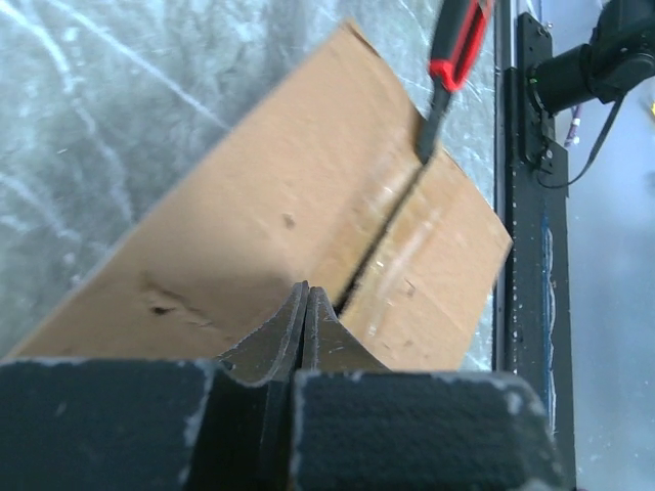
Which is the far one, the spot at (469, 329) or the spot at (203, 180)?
The spot at (469, 329).
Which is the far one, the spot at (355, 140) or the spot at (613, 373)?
The spot at (613, 373).
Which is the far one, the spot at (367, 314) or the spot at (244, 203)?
The spot at (367, 314).
